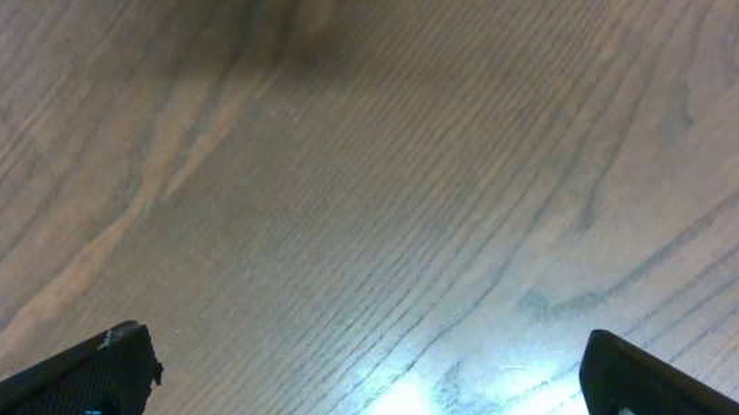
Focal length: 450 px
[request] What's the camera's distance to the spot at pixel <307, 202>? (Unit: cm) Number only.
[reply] 24.5
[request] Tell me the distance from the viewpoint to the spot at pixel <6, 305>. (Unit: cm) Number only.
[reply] 25.2
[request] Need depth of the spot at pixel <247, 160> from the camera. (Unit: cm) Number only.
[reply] 24.4
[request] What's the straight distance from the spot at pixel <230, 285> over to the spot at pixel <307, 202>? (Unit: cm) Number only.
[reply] 6.4
